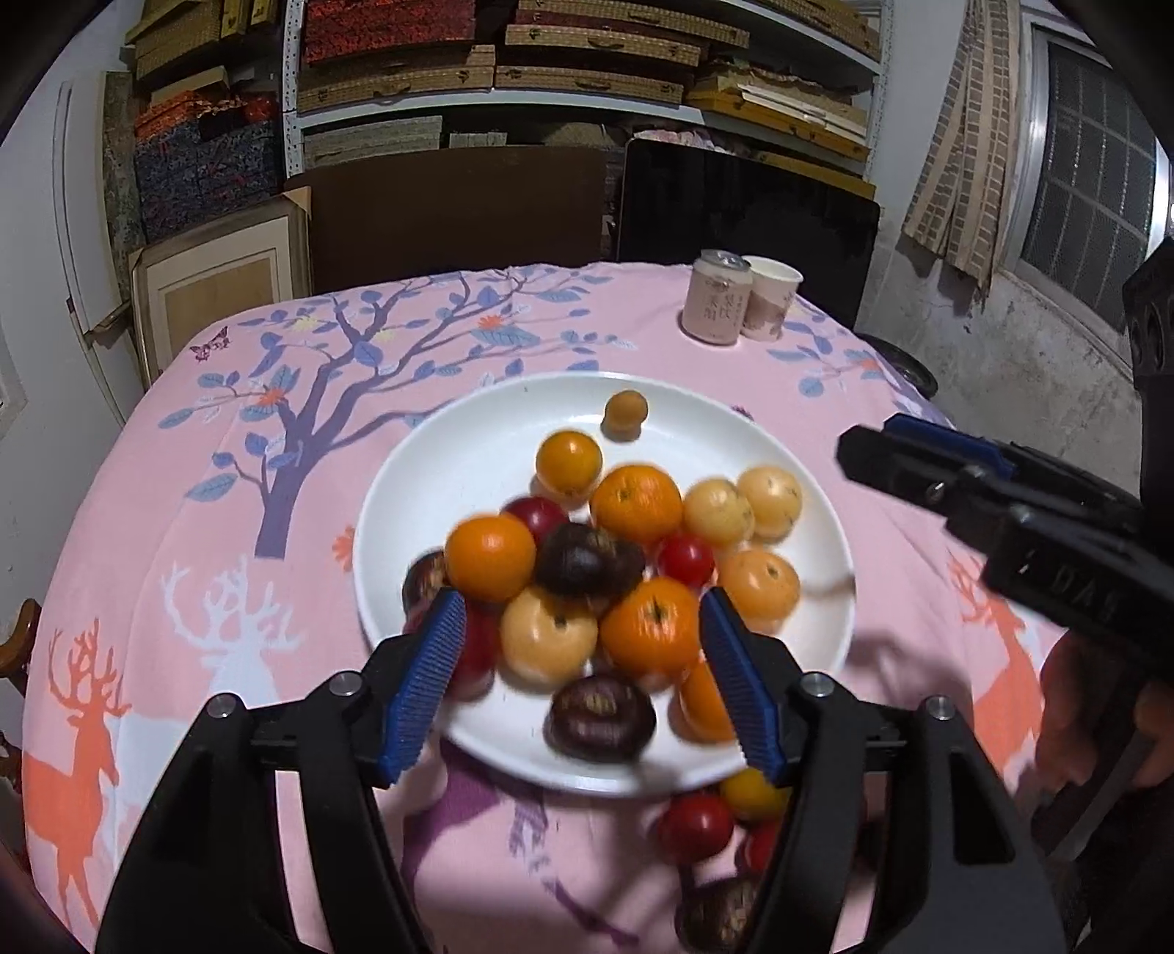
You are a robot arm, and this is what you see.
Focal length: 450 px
- Would the camera flash's light be weaker by the time it reached the dark purple fruit located at 588,562 than at the drink can located at 716,307?
- no
- Sorting items by how far they are from the camera, closest first, does the paper cup located at 771,294 come after the small brown fruit located at 626,413?
- yes
- Would the paper cup located at 771,294 need a longer hook than the dark purple fruit located at 588,562 to pull it in to the camera?
- yes
